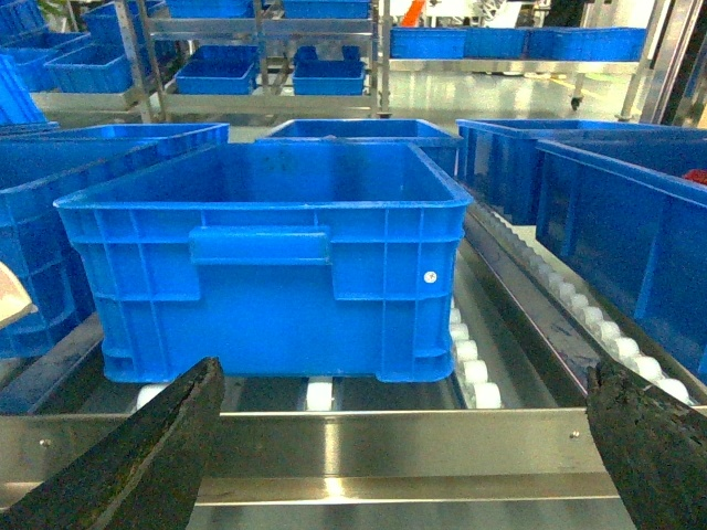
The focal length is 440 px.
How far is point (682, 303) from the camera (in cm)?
42.4
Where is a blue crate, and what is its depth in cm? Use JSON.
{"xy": [295, 256], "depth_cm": 32.6}
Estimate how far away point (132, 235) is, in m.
0.34
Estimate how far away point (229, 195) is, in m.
0.72
